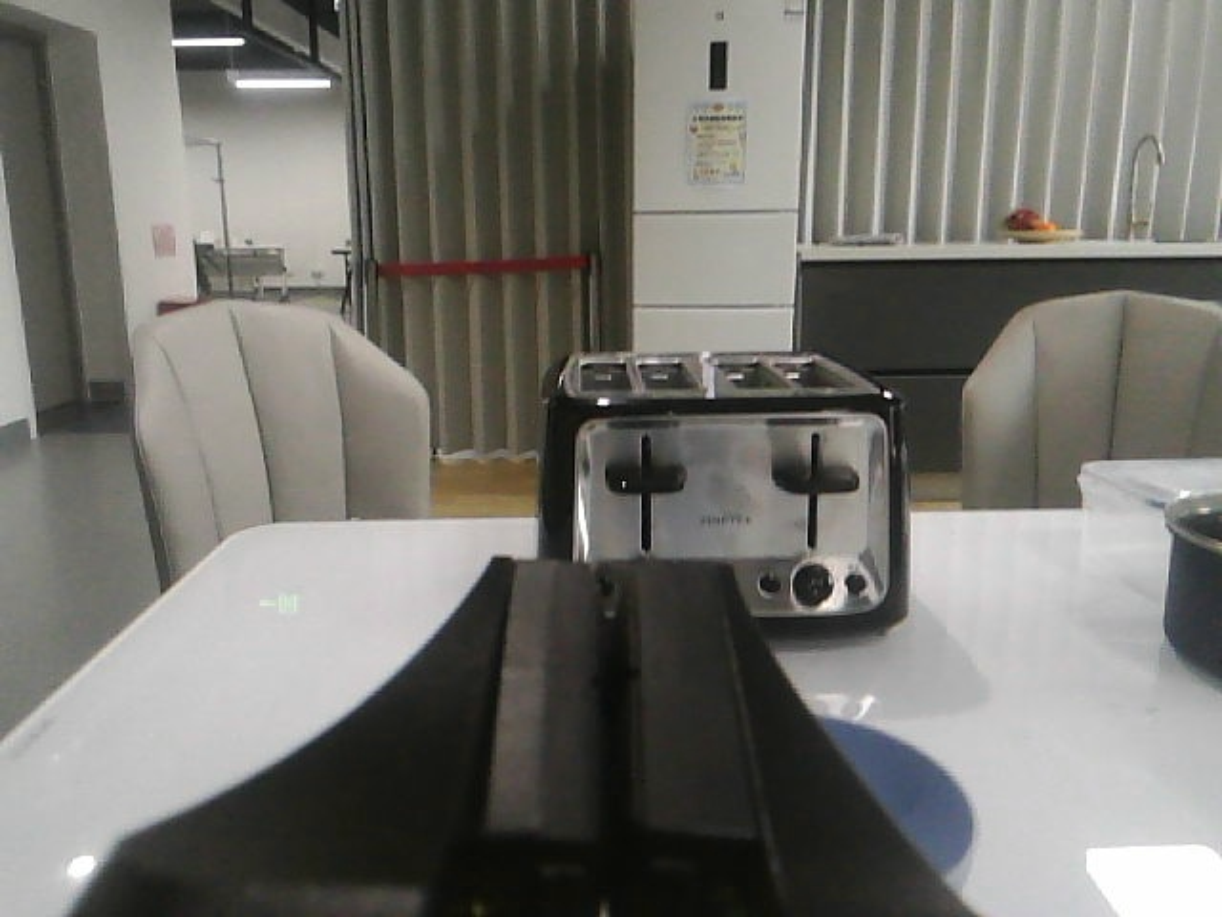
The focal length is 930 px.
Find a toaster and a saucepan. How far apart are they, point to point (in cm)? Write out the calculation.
Toaster: pixel (760, 463), depth ≈ 63.7 cm
Saucepan: pixel (1194, 516), depth ≈ 64.1 cm
Offset across the image ≈ 29.6 cm
Depth offset = 64.1 - 63.7 = 0.4 cm
Straight-line distance = sqrt(offset across the image^2 + depth offset^2) = sqrt(29.6^2 + 0.4^2) = 29.6 cm
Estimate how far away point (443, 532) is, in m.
0.91
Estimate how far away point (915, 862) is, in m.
0.07
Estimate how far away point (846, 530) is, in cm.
64.8
